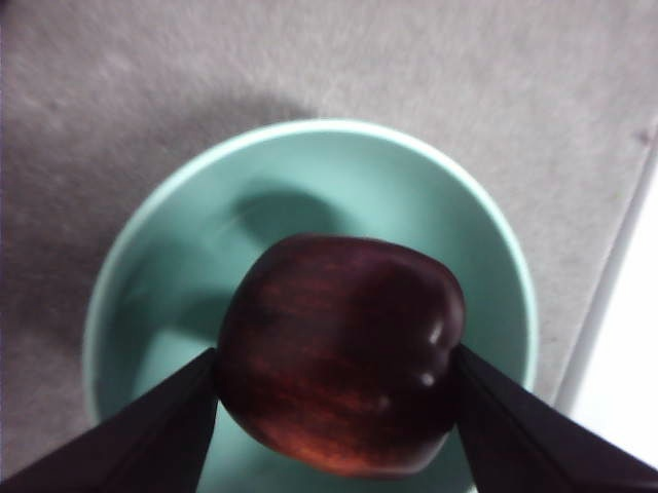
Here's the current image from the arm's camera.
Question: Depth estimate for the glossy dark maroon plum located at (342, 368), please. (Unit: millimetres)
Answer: 101 mm

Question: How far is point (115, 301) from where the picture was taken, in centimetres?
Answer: 12.0 cm

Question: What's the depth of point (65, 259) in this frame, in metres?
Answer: 0.160 m

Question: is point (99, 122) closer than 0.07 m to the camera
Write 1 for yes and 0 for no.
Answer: 0

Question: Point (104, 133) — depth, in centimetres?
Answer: 16.3 cm

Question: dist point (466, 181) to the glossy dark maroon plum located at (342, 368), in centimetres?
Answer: 6.8 cm

